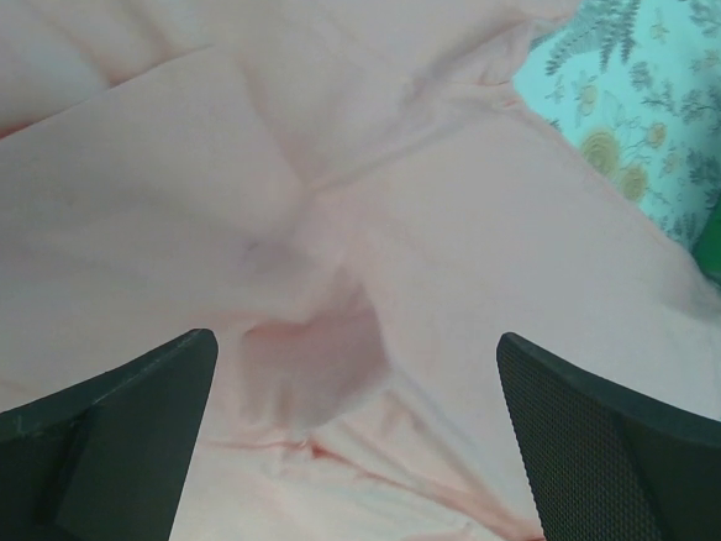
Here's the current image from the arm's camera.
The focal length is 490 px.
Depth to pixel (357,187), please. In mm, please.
Around 248 millimetres.

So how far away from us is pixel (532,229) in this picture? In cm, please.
Looks like 30.4 centimetres.

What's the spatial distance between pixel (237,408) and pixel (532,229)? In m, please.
About 0.205 metres, straight-line.

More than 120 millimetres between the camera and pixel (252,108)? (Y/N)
Y

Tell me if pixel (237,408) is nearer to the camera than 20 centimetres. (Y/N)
N

